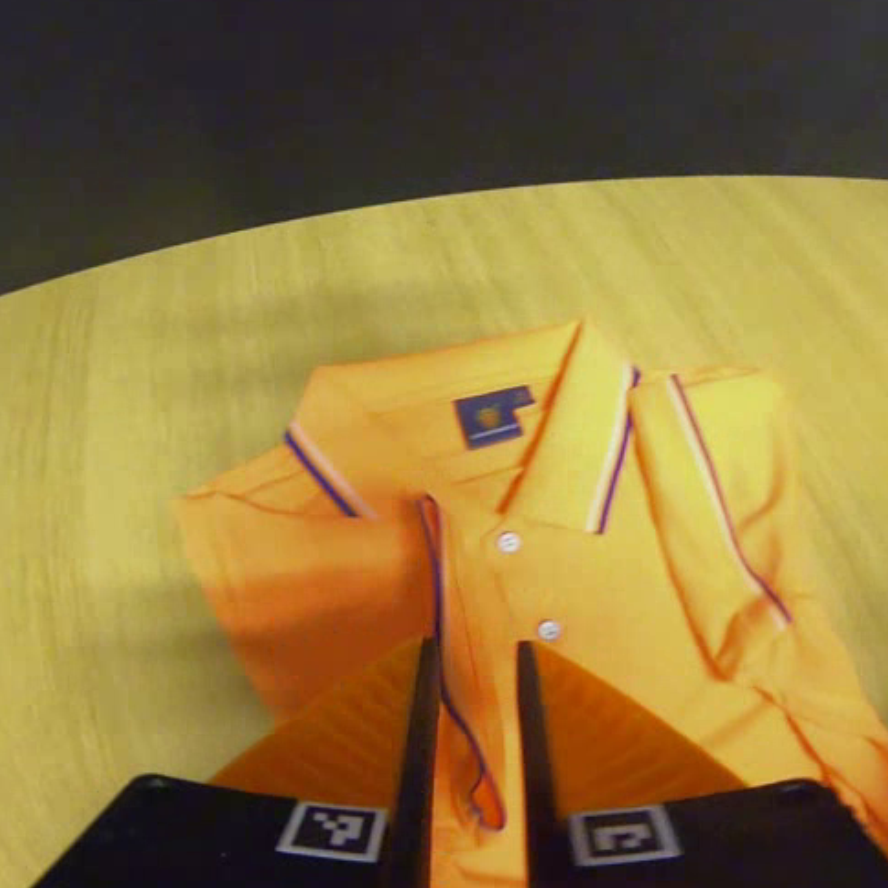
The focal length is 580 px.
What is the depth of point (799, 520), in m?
0.233
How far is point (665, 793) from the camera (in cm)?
7.5
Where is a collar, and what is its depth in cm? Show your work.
Position in the image: (354, 449)
Endpoints: (297, 408), (628, 428)
Apparent size = √((628 − 297)² + (428 − 408)²) = 332 px
Real size ≈ 14.8 cm
Distance from the camera = focal length × real size / apparent size = 580 × 14.8 / 332 = 25.9 cm
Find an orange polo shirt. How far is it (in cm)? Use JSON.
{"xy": [517, 491], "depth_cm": 24.1}
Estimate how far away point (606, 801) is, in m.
0.076
